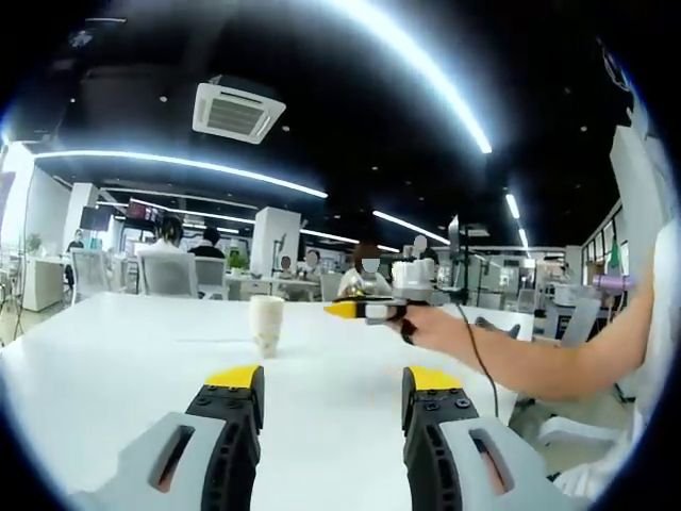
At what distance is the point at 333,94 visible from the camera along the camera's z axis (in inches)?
69.04

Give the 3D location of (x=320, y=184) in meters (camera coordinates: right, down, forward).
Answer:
(-0.338, -1.496, 3.908)

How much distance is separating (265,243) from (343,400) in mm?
5066

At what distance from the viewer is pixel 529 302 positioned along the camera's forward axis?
142.34 inches

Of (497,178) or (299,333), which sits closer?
(299,333)

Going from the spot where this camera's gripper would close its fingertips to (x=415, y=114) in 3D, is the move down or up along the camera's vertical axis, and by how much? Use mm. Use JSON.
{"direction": "up", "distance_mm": 1687}

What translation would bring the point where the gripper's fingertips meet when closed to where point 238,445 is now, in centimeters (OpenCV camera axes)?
(-3.2, 1.1, -7.1)

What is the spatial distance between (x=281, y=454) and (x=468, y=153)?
3329 mm

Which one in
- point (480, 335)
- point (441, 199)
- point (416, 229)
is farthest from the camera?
point (416, 229)

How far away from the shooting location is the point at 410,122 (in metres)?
2.075

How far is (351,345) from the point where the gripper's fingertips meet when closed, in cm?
50.3

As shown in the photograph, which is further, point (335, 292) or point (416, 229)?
point (416, 229)

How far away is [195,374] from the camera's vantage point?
30.5 cm

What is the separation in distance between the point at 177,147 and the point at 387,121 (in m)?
3.089

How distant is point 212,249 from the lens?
196.1 cm

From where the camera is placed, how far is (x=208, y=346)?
43.8 cm

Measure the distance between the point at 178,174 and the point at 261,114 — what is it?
2.862m

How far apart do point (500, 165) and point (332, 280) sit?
290.0 cm

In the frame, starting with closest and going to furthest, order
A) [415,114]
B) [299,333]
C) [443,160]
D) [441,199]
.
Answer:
[299,333], [415,114], [443,160], [441,199]

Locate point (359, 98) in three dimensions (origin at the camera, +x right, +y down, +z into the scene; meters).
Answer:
(0.198, -1.688, 1.794)

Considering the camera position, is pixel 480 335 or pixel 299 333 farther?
pixel 299 333

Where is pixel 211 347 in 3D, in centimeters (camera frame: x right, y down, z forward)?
(-29.5, 18.6, 43.6)

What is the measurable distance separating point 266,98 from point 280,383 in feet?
7.287

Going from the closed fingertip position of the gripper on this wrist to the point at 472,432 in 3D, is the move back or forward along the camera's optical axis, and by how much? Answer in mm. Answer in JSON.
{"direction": "back", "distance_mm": 75}

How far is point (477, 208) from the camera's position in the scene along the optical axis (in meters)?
3.921

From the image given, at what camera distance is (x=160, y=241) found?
3.467ft

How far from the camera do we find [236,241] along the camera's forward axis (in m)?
5.515
